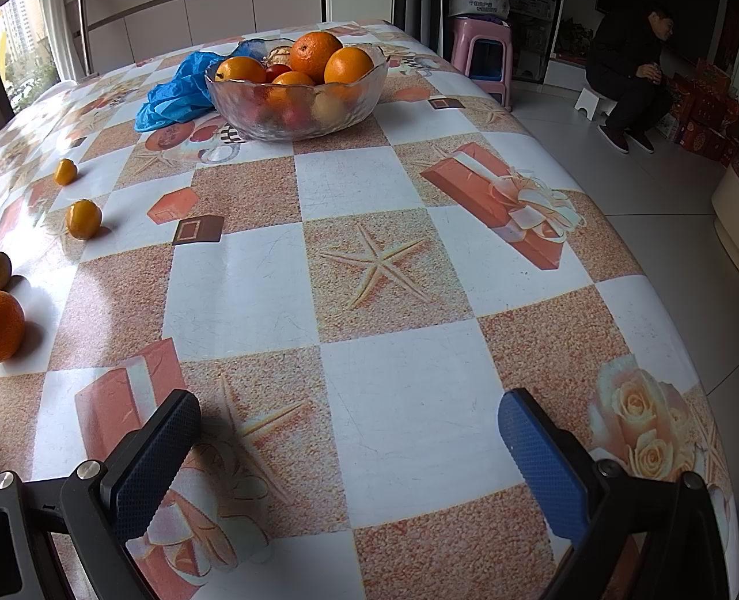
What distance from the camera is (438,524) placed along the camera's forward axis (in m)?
0.096

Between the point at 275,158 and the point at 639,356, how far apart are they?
231 millimetres

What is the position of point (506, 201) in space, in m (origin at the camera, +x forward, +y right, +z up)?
(0.183, 0.077, 0.054)

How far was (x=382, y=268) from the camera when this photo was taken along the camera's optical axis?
0.509 ft

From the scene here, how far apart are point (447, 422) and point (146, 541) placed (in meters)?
0.114

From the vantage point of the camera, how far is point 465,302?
0.146 metres

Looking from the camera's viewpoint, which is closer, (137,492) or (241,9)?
(137,492)

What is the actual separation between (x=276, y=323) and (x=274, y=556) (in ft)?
0.286

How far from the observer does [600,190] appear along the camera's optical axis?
1.172 metres

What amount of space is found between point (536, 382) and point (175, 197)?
0.689 ft

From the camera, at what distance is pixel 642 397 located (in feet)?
0.379

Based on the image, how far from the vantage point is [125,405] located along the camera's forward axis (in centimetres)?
10.9

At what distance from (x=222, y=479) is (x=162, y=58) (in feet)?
2.045

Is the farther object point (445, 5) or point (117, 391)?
point (445, 5)

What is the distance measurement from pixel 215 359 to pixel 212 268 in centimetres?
4.7

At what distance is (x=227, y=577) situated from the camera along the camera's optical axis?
0.080 metres

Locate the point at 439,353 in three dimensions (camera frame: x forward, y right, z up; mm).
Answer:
(132, 26, -20)

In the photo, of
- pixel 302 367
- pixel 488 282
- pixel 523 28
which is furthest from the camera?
pixel 523 28

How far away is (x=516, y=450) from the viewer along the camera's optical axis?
98mm

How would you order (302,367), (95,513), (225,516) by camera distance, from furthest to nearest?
(302,367)
(225,516)
(95,513)

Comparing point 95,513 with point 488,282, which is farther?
point 488,282

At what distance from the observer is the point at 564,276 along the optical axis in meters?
0.153

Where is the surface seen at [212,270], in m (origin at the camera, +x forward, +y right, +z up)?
(0.150, -0.071, 0.013)
